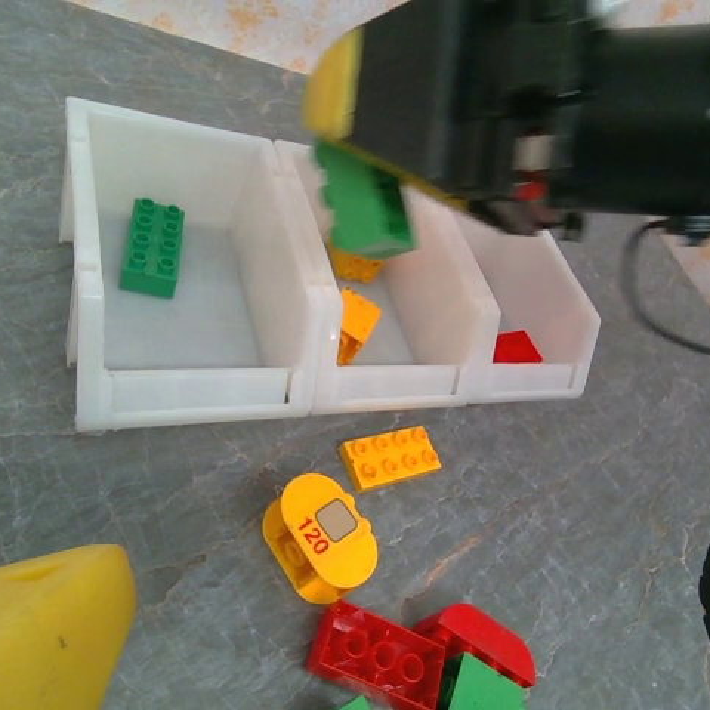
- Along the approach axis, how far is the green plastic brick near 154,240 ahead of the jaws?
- Estimated 28.9 centimetres.
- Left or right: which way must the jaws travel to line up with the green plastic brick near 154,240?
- left
